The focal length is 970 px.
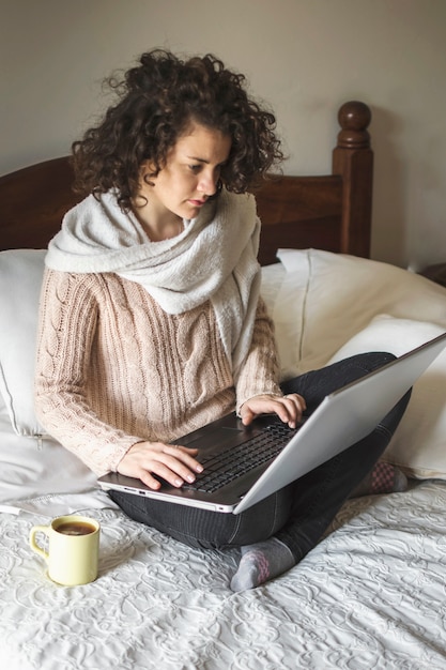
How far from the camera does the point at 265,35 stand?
2449mm

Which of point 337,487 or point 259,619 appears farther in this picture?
point 337,487

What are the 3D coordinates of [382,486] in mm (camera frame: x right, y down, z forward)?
(282, 267, 1710)

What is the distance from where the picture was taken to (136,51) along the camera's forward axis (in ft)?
7.18

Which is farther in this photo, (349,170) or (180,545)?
(349,170)

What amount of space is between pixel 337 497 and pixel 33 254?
72 cm

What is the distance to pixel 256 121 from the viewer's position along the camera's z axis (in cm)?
161

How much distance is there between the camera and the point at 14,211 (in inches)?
79.1

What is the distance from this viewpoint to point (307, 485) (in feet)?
5.16

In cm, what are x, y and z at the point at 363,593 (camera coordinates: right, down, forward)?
(19, 36, 133)

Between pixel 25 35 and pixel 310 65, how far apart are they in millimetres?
853

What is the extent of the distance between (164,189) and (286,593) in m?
0.66

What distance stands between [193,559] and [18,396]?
0.44m

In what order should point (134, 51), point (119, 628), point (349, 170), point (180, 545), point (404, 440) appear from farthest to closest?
point (349, 170)
point (134, 51)
point (404, 440)
point (180, 545)
point (119, 628)

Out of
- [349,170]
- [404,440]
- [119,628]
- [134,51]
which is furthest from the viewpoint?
[349,170]

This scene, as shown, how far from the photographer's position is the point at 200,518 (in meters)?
1.43

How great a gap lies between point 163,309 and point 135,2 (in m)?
0.90

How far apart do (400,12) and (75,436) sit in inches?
70.0

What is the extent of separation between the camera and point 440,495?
1714mm

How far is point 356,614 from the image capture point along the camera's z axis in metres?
1.28

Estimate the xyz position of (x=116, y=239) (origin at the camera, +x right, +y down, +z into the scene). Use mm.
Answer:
(-173, -155, 1566)

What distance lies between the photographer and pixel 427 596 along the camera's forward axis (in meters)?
1.34

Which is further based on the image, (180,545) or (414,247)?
(414,247)
